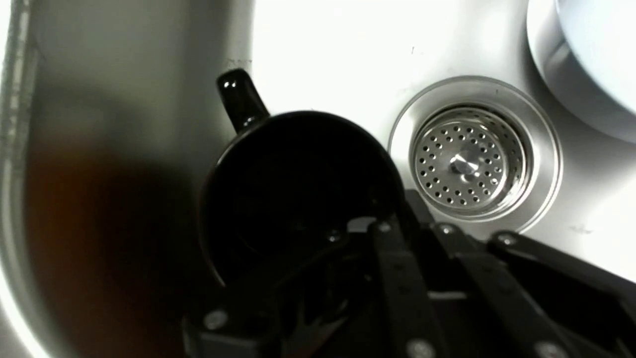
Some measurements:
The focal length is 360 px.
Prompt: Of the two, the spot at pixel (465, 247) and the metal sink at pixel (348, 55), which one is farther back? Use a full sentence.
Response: Of the spot at pixel (465, 247) and the metal sink at pixel (348, 55), the one sitting further away is the metal sink at pixel (348, 55).

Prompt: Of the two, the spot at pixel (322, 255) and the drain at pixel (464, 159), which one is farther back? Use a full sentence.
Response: Of the spot at pixel (322, 255) and the drain at pixel (464, 159), the one sitting further away is the drain at pixel (464, 159).

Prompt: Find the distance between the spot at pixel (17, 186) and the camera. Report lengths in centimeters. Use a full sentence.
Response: Measured from the camera, the spot at pixel (17, 186) is 12.8 centimeters away.

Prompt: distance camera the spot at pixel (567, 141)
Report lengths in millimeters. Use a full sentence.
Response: From where the picture was taken, the spot at pixel (567, 141) is about 273 millimeters away.

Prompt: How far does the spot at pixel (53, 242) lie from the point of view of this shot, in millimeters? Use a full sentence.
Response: Relative to the camera, the spot at pixel (53, 242) sits at a depth of 135 millimeters.

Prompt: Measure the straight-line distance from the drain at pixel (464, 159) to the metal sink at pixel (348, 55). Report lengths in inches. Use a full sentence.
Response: The distance separating the drain at pixel (464, 159) and the metal sink at pixel (348, 55) is roughly 4.8 inches.

